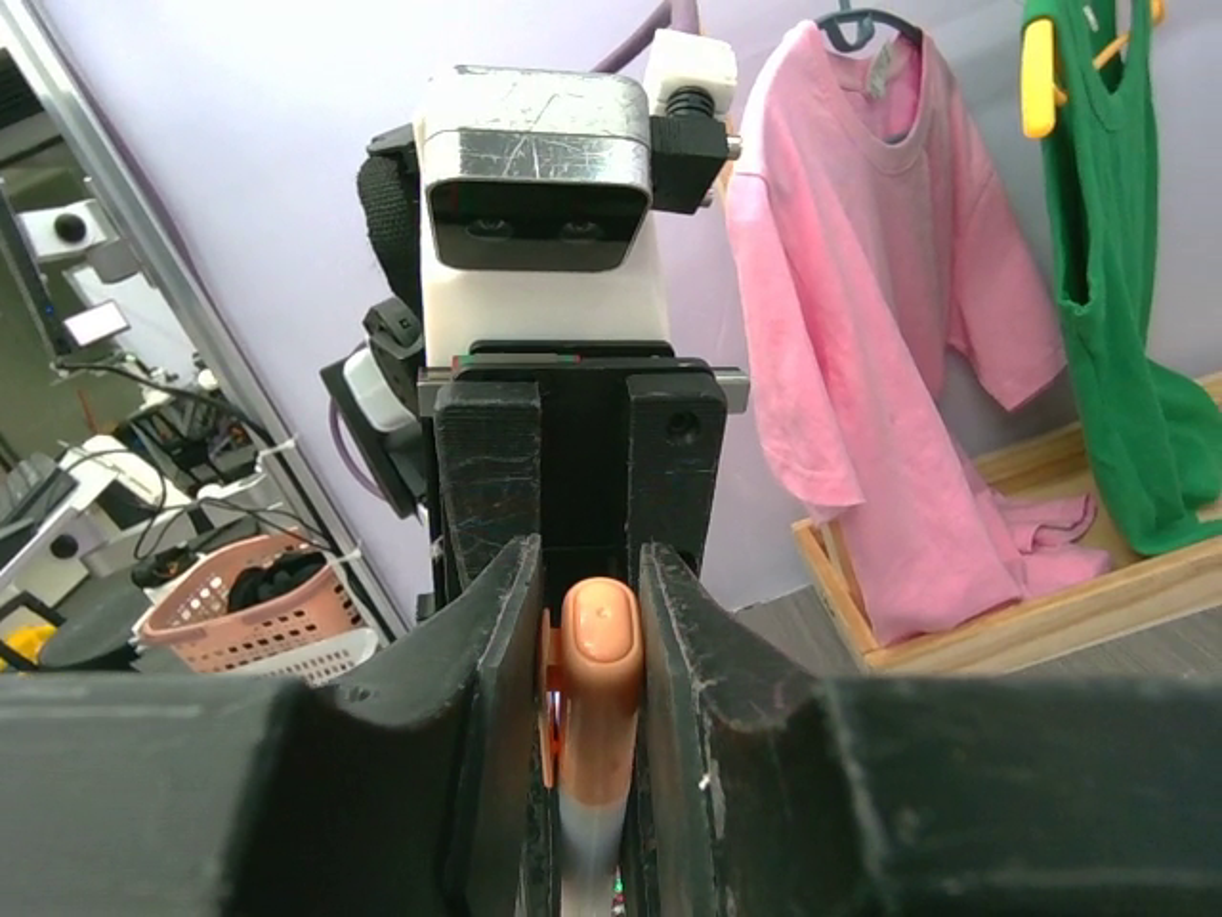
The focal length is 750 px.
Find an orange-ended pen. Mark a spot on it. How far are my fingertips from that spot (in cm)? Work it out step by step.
Where the fingertips would meet: at (589, 557), depth: about 14.9 cm
Orange-ended pen: at (600, 650), depth: about 12.3 cm
Ahead = object depth - fingertip depth = 12.3 - 14.9 = -2.6 cm
Right of the fingertips: about 0.2 cm
Down from the fingertips: about 1.2 cm
Straight-line distance = sqrt(ahead^2 + right^2 + down^2) = sqrt((-2.6)^2 + 0.2^2 + 1.2^2) = 2.9 cm
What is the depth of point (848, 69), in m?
0.518
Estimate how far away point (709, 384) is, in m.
0.163
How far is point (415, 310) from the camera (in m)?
0.254
